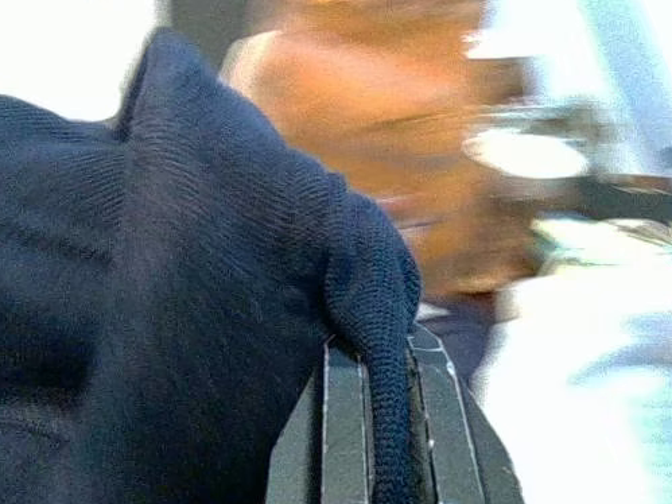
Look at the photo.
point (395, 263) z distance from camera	9.8 centimeters
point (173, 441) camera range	7.8 centimeters
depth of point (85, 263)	9.0 centimeters
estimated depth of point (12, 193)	9.4 centimeters
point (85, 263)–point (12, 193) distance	1.9 centimeters
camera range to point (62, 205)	9.3 centimeters
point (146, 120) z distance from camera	9.6 centimeters
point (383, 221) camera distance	10.6 centimeters
